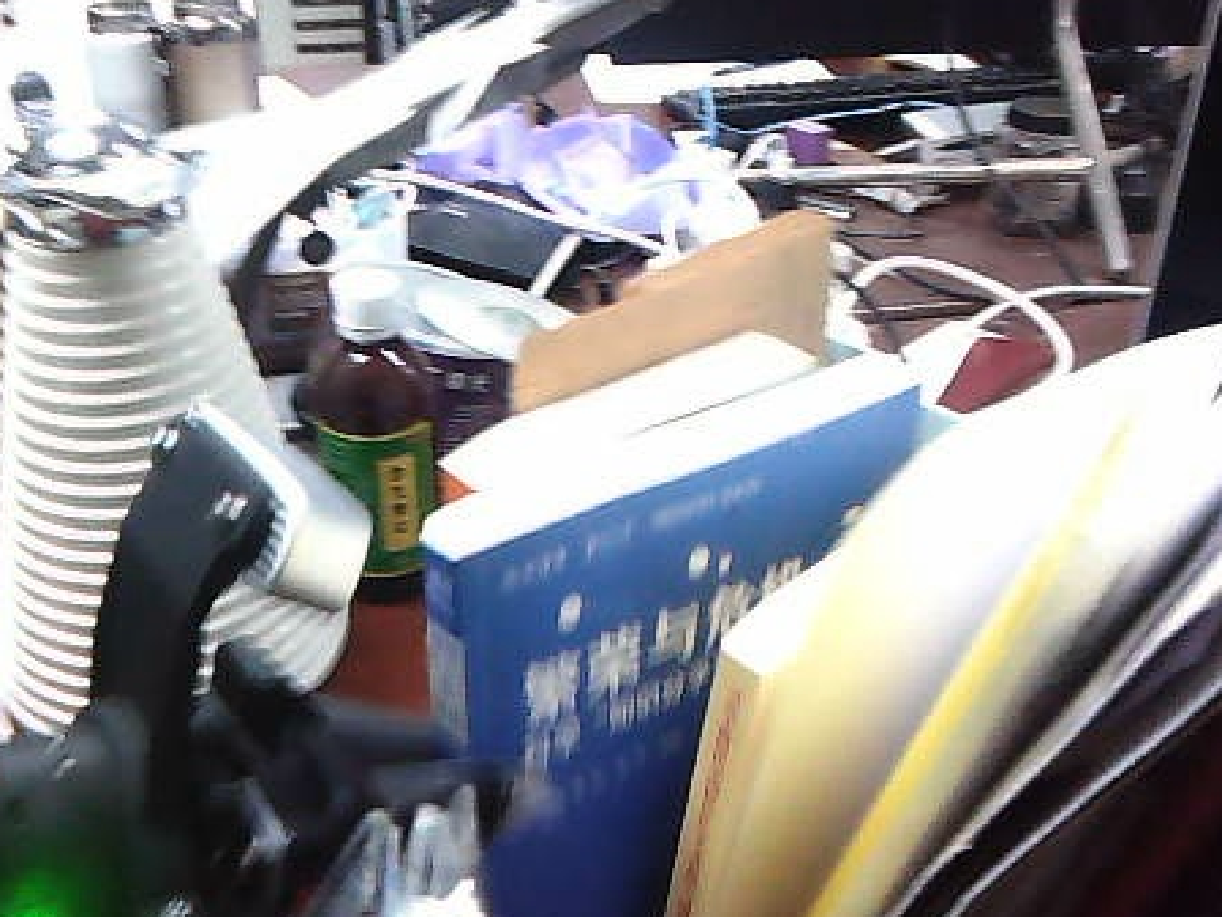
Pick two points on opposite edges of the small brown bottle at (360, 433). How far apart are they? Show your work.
Real span ~ 5.7 cm
Opposite edges: (318, 435), (432, 432)
Span in pixels = sqrt((432 - 318)**2 + (435 - 432)**2) = 114 px
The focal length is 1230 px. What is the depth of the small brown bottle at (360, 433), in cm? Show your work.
Distance from the camera = focal length * real span / span in pixels = 1230 * 5.7 / 114 = 61.5 cm
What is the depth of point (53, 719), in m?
0.561
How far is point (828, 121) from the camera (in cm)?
119.2
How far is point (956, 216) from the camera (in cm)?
108.2
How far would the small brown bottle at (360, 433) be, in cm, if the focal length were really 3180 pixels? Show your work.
Distance from the camera = focal length * real span / span in pixels = 3180 * 5.7 / 114 = 159.0 cm
